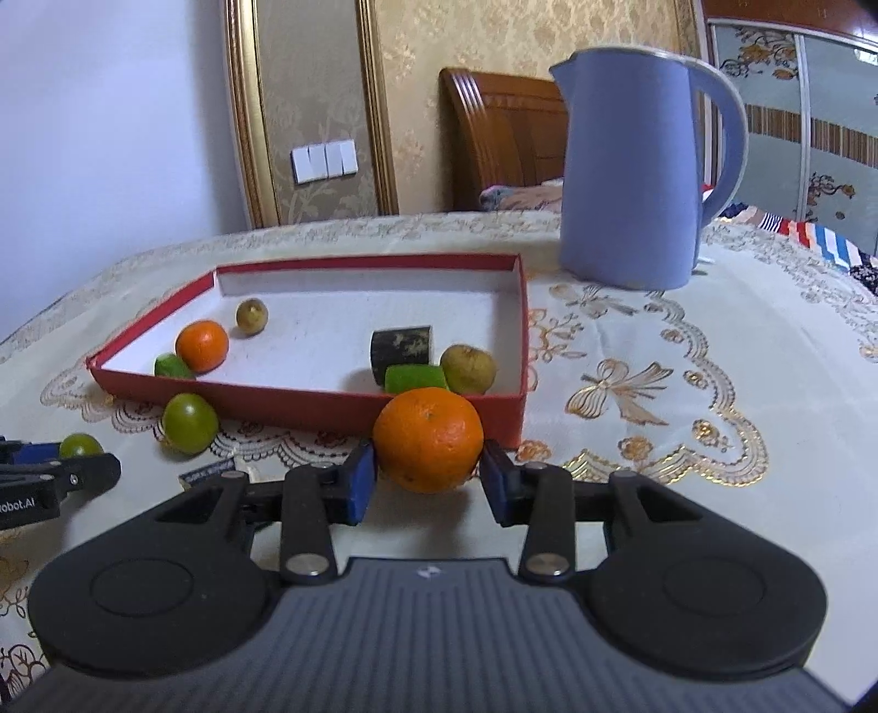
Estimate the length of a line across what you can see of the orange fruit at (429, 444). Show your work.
True size ≈ 3.5 cm
Edges: (417, 389), (440, 491)
Apparent size = √((440 − 417)² + (491 − 389)²) = 105 px
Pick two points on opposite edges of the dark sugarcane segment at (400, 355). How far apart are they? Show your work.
True size ≈ 3.3 cm
Edges: (370, 359), (431, 353)
Apparent size = √((431 − 370)² + (359 − 353)²) = 61 px
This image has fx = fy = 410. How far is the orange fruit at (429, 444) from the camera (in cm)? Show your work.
Depth = focal length × true size ÷ apparent size = 410 × 3.5 ÷ 105 = 13.7 cm
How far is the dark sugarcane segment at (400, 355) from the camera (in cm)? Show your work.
Depth = focal length × true size ÷ apparent size = 410 × 3.3 ÷ 61 = 22.2 cm
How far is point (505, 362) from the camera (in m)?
0.256
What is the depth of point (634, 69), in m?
0.259
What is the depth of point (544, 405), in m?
0.221
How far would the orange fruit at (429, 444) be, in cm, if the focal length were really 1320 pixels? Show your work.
Depth = focal length × true size ÷ apparent size = 1320 × 3.5 ÷ 105 = 44.0 cm
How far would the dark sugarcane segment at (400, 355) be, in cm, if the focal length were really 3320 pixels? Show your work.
Depth = focal length × true size ÷ apparent size = 3320 × 3.3 ÷ 61 = 179.6 cm
